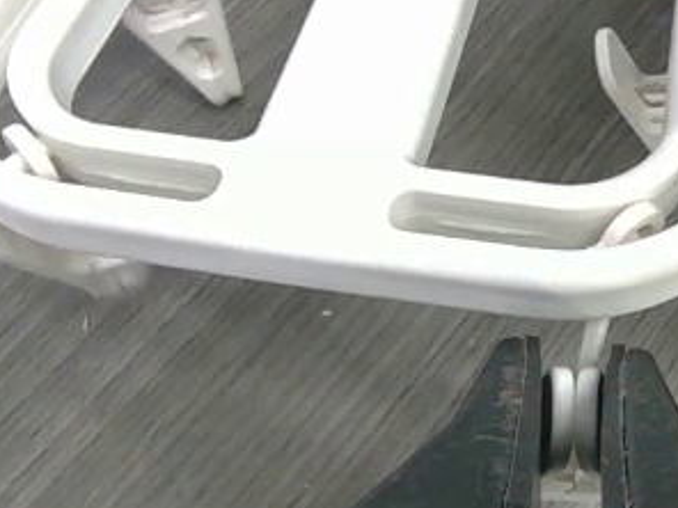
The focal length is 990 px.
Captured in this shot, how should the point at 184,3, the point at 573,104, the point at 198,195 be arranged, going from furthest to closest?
the point at 573,104 > the point at 184,3 > the point at 198,195

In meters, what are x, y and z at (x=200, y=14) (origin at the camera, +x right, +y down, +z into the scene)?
(-0.029, -0.053, 0.234)

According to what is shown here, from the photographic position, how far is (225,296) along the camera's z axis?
0.25 meters

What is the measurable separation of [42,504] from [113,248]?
0.11 metres

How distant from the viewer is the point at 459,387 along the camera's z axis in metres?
0.24

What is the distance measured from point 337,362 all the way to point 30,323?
0.227 ft

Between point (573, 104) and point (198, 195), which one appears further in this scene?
point (573, 104)

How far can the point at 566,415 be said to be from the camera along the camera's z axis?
4.31 inches

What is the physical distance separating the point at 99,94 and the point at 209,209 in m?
0.13

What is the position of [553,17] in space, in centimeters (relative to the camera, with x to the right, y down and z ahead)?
(5.9, -6.6, 26.8)

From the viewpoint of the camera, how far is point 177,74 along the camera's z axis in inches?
10.51

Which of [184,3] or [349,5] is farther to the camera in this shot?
[184,3]

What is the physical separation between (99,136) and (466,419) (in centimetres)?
7.3

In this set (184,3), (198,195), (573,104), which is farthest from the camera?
(573,104)

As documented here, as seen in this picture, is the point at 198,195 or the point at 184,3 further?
the point at 184,3

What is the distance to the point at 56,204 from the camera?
0.15m

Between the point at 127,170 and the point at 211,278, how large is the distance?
0.316ft

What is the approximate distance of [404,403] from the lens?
235mm

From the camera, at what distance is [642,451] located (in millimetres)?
95

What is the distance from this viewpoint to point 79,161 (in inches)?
6.08

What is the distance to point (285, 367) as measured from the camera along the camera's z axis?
240 millimetres

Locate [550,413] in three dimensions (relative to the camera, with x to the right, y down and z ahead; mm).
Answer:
(24, 18, 111)
